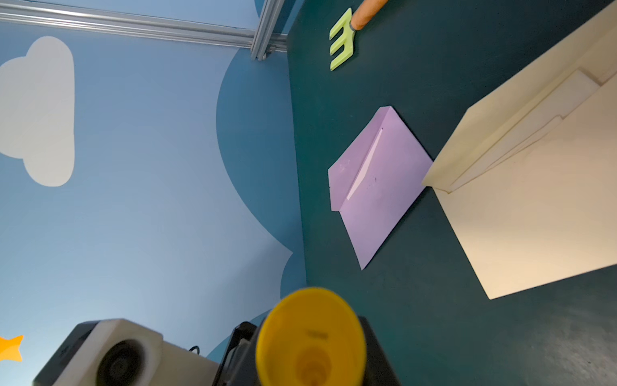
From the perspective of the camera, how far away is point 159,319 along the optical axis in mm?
610

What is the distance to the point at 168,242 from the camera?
628 mm

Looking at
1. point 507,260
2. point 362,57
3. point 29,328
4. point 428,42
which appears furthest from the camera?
point 29,328

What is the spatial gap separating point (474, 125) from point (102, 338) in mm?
257

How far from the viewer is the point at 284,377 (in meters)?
0.07

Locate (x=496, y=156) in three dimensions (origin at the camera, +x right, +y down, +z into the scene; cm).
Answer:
(16.2, -3.0, 23.4)

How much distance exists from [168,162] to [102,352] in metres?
0.60

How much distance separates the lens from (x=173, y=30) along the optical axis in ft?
2.12

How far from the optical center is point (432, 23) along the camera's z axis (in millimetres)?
284

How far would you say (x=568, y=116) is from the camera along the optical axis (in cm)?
18.6

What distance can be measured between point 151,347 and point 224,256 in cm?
56.0

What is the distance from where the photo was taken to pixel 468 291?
10.73 inches

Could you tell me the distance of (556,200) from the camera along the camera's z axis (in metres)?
0.20

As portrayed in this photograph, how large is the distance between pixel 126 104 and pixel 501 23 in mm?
710

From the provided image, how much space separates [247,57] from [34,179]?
0.54 metres

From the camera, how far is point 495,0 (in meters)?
0.22

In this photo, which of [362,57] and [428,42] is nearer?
[428,42]

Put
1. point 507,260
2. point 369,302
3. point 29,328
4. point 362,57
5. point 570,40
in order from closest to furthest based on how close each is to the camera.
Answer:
point 570,40 → point 507,260 → point 362,57 → point 369,302 → point 29,328

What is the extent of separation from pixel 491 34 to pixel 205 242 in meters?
0.63

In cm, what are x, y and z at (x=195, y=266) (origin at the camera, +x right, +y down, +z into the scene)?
(-26.8, 15.8, 64.2)

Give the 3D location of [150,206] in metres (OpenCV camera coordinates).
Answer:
(-0.364, 0.028, 0.620)

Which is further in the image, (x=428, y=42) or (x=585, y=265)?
(x=428, y=42)
